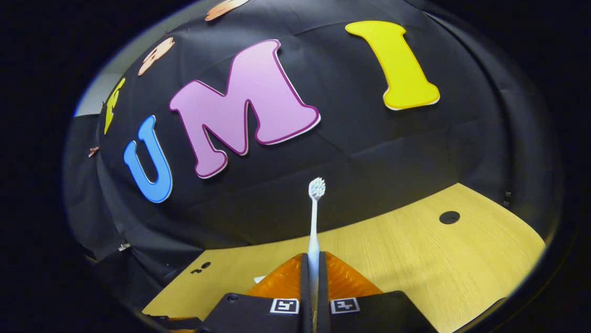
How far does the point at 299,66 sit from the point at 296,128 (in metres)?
0.163

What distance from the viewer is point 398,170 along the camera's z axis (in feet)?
1.156

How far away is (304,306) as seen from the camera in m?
0.055

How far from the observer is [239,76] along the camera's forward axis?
1.087 feet

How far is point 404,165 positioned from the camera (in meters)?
0.345

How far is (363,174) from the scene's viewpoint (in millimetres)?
371

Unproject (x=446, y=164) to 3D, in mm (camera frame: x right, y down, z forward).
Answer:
(399, -16, 315)

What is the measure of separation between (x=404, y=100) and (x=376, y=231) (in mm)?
362

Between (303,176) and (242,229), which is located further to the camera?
(242,229)

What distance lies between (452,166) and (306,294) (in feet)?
1.627

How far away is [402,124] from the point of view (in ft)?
1.026

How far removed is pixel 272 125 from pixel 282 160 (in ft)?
0.304

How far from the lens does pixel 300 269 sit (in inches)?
3.99

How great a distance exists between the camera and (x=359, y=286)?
2.70 inches

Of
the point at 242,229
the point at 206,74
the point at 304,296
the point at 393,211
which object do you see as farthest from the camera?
the point at 242,229

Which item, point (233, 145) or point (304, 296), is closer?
point (304, 296)

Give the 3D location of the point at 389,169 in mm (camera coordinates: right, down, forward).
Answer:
(222, 5, 356)
